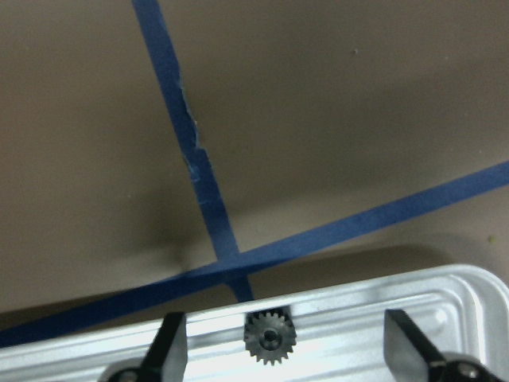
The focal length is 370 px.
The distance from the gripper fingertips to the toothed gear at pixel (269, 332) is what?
10 mm.
